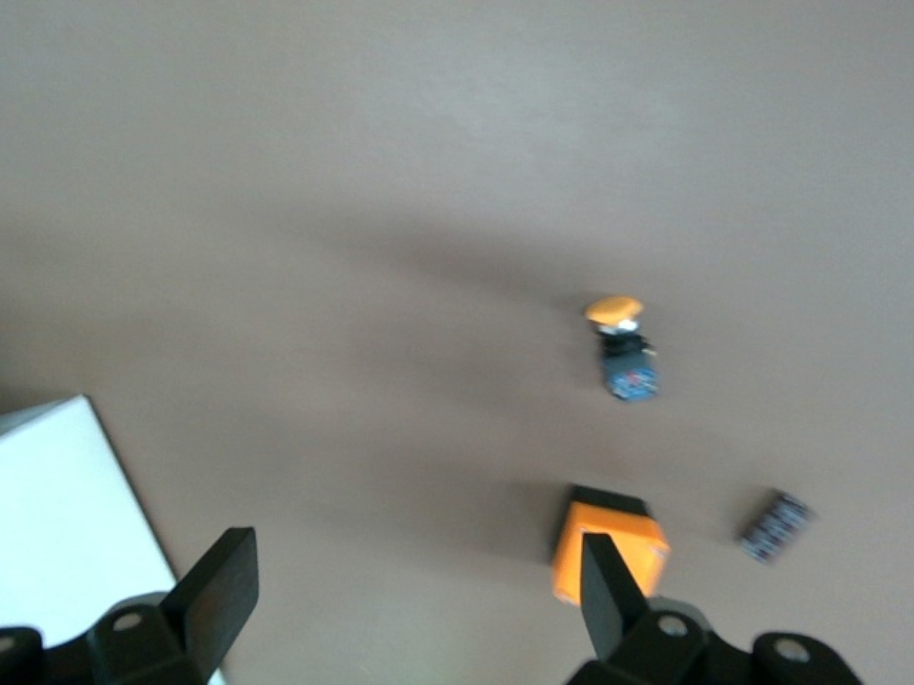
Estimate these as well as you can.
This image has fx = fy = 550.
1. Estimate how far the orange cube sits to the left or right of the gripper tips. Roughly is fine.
16 cm right
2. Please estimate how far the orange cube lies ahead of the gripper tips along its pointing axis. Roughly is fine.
27 cm
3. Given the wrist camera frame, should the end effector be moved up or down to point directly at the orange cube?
Down
